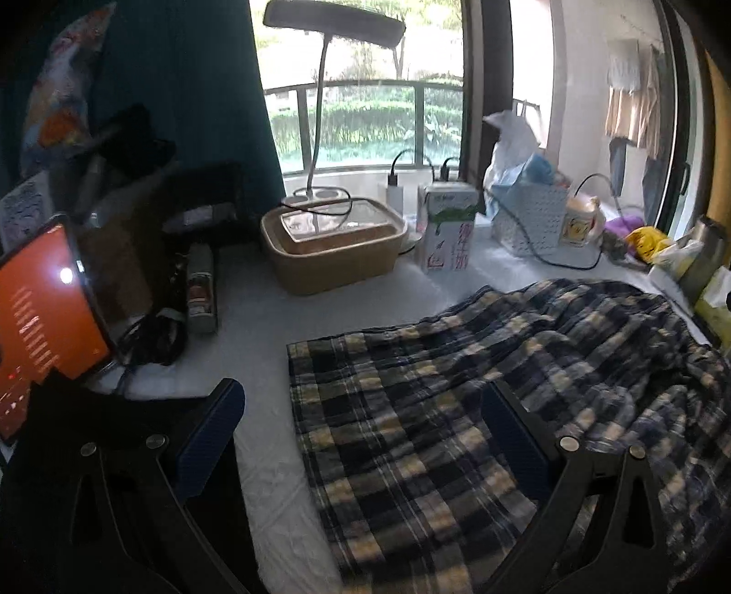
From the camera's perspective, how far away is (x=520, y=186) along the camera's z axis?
31.0 centimetres

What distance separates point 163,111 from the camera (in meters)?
0.219

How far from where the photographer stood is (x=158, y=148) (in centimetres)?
25.5

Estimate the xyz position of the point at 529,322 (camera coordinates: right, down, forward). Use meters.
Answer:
(0.162, 0.021, 0.238)

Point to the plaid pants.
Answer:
[480,411]

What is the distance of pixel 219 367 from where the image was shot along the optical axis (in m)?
0.231

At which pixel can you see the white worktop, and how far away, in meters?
(256, 320), 0.280 meters

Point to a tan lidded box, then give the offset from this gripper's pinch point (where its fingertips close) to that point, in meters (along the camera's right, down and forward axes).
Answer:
(334, 247), offset (-0.030, -0.090, 0.155)

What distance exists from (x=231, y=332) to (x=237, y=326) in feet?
0.033

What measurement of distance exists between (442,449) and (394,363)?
8.3cm

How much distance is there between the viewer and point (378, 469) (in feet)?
0.525

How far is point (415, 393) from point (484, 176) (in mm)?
391

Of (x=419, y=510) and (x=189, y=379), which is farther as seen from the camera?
(x=189, y=379)

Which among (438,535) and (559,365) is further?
(559,365)

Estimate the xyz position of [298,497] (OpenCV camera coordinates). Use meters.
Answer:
(-0.042, 0.127, 0.145)

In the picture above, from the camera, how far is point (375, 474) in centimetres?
15.7

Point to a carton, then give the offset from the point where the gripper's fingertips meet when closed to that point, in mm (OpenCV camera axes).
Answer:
(446, 229), offset (95, -117, 173)

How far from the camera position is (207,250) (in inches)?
10.21

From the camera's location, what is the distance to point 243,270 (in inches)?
13.99

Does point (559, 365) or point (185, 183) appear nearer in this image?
point (559, 365)

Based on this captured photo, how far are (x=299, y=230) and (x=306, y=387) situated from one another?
0.553 feet
